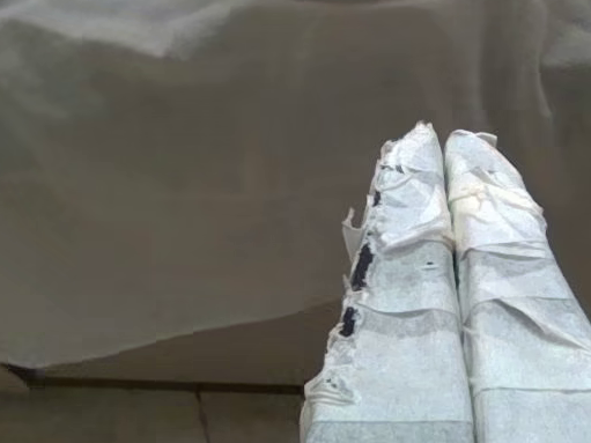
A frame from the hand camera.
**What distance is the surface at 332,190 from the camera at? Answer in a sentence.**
The z-distance from the camera to the surface at 332,190 is 400 millimeters.

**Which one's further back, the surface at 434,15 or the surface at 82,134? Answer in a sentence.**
Comparing the surface at 434,15 with the surface at 82,134, the object at greater depth is the surface at 82,134.

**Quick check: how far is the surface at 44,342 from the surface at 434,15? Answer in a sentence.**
The distance separating the surface at 44,342 and the surface at 434,15 is roughly 372 millimeters.

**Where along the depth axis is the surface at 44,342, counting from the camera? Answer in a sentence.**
The surface at 44,342 has a depth from the camera of 561 millimeters.

